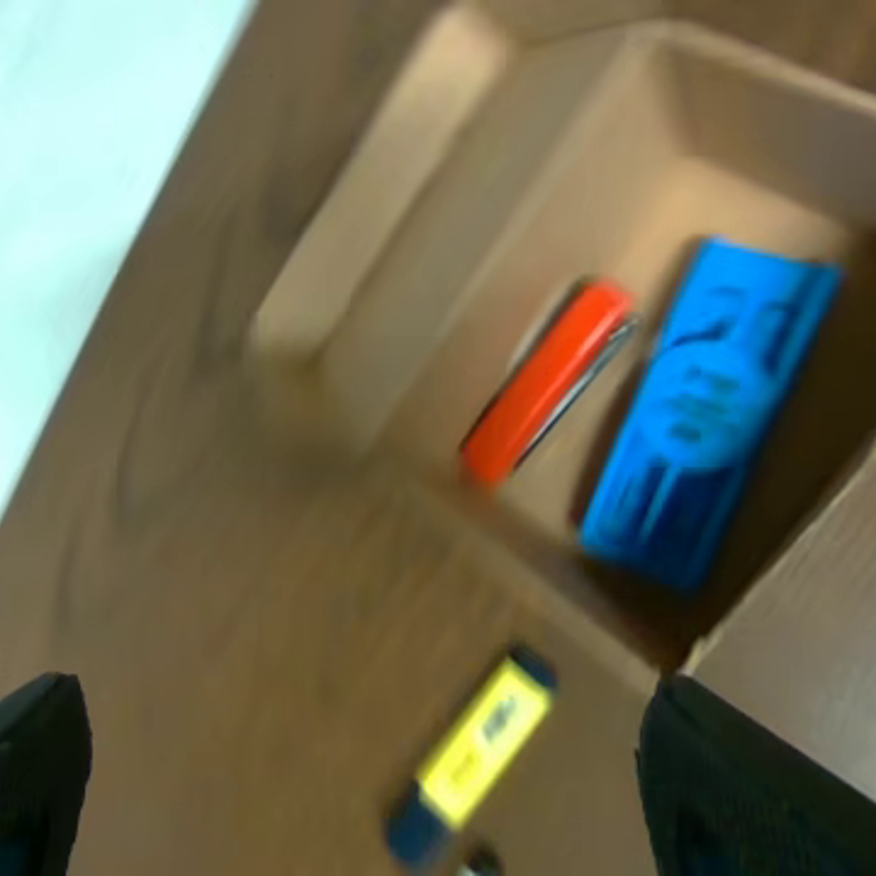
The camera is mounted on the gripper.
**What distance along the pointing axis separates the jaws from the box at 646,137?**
Estimated 26.6 cm.

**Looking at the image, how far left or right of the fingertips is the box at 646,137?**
Looks like 11.7 cm right.

